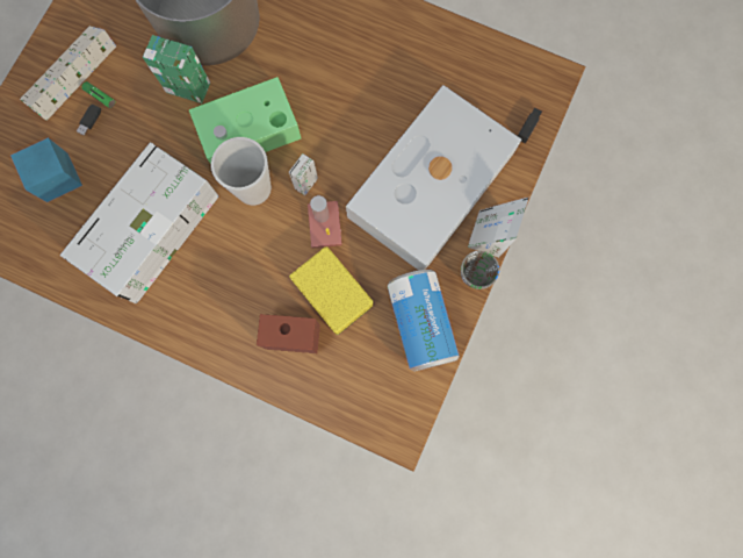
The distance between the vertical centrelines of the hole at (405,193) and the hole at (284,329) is 23.9 cm.
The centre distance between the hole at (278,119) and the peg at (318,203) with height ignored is 13.9 cm.
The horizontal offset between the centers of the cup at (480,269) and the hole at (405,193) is 14.1 cm.
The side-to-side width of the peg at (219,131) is 1.7 cm.
